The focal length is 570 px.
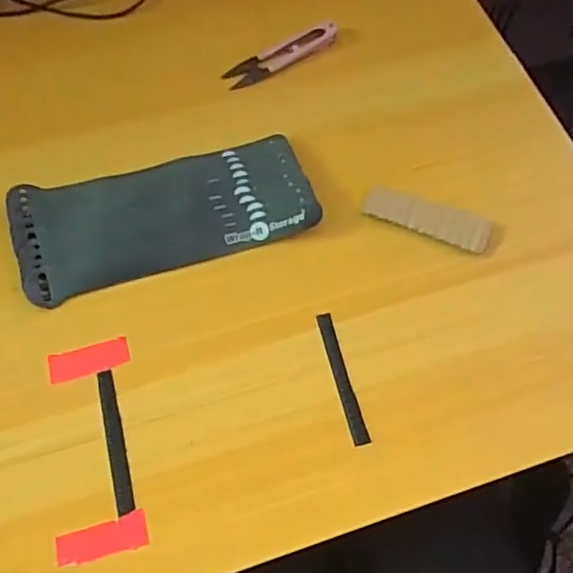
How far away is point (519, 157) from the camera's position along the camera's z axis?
0.413m

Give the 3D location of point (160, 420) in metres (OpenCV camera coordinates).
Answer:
(-0.074, 0.080, 0.339)

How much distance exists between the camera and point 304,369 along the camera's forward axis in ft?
1.169

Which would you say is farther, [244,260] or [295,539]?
[244,260]

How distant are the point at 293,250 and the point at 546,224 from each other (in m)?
0.177

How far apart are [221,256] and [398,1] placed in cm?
28.0

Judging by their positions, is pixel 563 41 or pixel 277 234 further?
pixel 563 41

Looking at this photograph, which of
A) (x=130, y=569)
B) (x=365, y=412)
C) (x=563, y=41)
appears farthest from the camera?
(x=563, y=41)

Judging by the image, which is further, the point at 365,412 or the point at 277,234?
the point at 277,234

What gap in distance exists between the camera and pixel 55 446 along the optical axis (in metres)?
0.332

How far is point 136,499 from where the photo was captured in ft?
1.053

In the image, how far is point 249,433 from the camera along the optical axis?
13.43 inches

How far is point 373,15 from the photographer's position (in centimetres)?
48.3

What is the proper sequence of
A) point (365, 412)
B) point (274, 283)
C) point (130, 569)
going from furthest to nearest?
point (274, 283) → point (365, 412) → point (130, 569)

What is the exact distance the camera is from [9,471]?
0.324 m

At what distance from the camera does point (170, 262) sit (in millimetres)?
386

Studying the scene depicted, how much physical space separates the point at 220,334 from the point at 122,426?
0.080 meters

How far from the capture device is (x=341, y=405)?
0.345 metres

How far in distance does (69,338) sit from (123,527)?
4.71 inches

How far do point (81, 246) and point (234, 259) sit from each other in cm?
10.4

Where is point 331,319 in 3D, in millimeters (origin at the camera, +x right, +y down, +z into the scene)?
(28, 21, 367)

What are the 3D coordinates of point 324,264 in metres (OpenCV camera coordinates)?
(0.025, -0.014, 0.380)

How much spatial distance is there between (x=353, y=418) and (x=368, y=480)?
3.6cm
